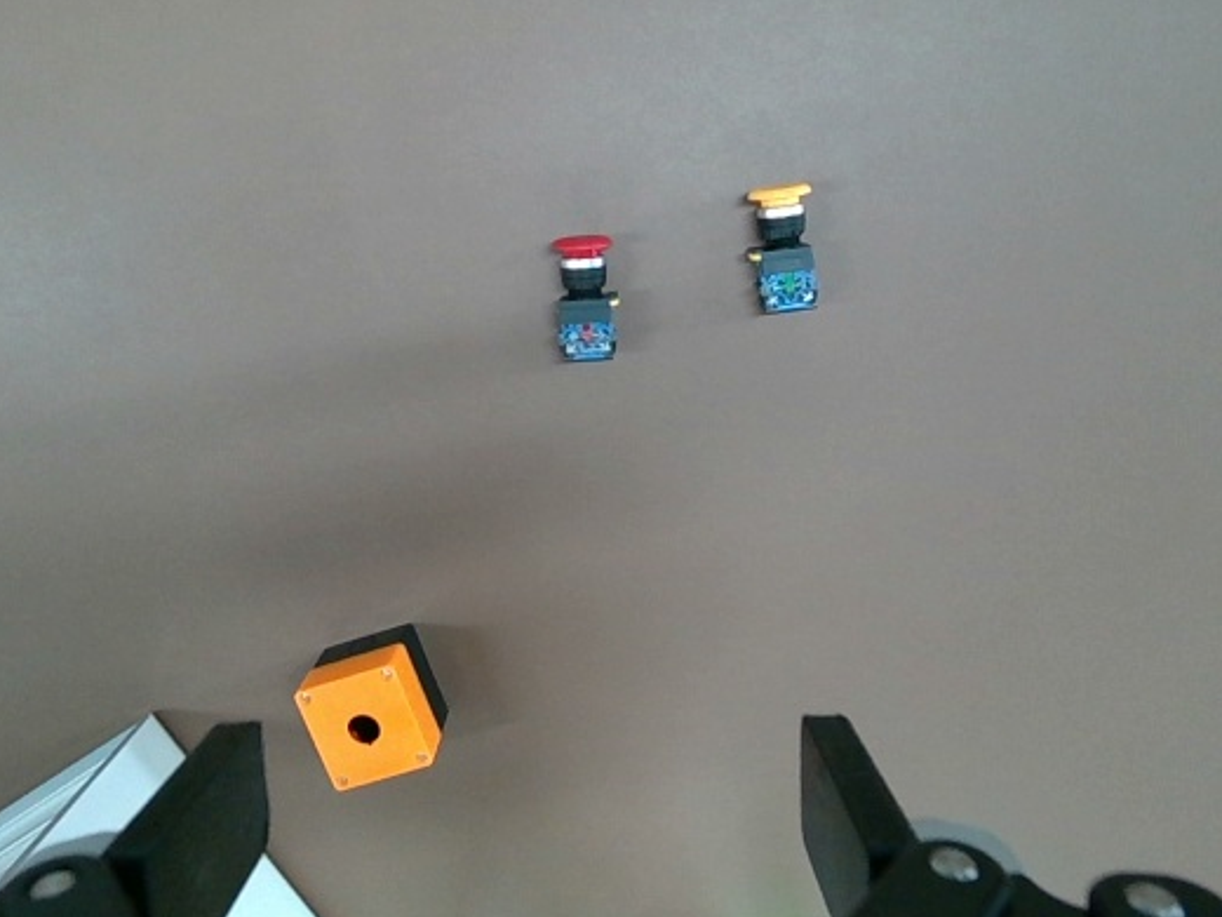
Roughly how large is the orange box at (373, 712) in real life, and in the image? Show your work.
Physical size ≈ 9.7 cm
Endpoints: (346, 643), (399, 774)
Size in the image = sqrt((399 - 346)^2 + (774 - 643)^2) = 141 px
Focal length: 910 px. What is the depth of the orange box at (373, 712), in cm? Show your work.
Distance = focal length * physical size / size in the image = 910 * 9.7 / 141 = 62.6 cm
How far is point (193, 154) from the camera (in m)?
0.586
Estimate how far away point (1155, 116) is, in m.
0.564
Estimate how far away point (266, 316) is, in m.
0.607
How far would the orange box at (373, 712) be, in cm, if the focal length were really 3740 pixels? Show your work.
Distance = focal length * physical size / size in the image = 3740 * 9.7 / 141 = 257.3 cm
